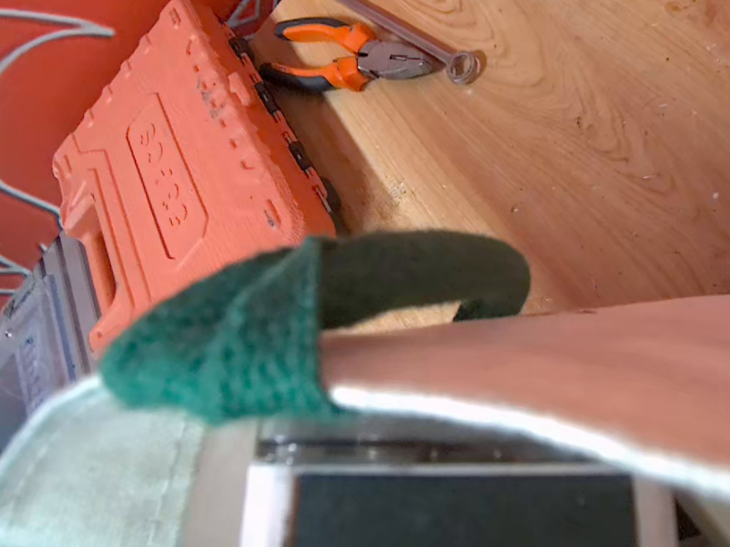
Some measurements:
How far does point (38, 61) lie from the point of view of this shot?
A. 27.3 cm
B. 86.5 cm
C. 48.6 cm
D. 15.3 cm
C. 48.6 cm
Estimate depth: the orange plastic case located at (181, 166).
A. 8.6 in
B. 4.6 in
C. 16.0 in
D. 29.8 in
C. 16.0 in
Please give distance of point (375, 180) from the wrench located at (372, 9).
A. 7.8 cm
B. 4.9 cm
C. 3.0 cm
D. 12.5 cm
D. 12.5 cm
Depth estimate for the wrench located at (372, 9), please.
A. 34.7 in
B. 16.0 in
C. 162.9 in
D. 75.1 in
B. 16.0 in
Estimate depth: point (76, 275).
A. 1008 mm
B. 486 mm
B. 486 mm
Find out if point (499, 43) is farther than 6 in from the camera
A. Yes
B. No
A. Yes
